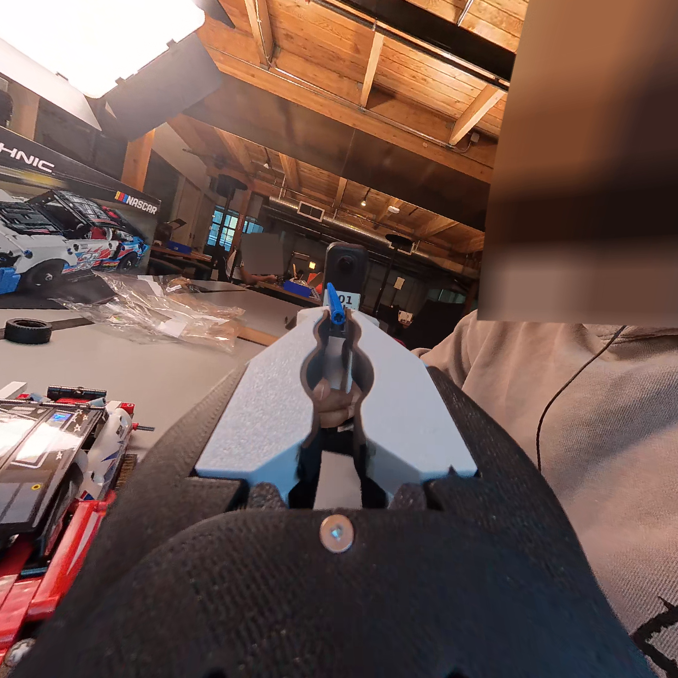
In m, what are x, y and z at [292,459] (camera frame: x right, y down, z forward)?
(-0.011, 0.029, 0.068)

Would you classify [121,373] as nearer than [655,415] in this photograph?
No

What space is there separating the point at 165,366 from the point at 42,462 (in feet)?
1.080

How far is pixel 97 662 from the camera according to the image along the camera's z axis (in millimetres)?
37

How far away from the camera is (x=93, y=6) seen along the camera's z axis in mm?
401

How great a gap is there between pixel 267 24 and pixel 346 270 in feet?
14.046

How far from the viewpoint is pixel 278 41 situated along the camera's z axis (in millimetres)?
3296

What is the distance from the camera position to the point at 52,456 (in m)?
0.146

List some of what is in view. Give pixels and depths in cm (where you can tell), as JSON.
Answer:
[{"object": "small blue Lego pin", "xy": [335, 306]}, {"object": "loose black tyre", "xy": [28, 330], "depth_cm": 37.0}]

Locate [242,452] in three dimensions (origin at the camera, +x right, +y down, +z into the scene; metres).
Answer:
(-0.023, 0.027, 0.068)

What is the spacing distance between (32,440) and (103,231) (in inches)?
22.11

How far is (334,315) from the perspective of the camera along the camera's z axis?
148 mm

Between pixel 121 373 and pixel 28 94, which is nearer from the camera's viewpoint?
pixel 121 373

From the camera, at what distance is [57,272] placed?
503 millimetres

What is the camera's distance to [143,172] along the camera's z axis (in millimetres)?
3553

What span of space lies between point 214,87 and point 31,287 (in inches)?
18.10

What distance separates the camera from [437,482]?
6.2cm
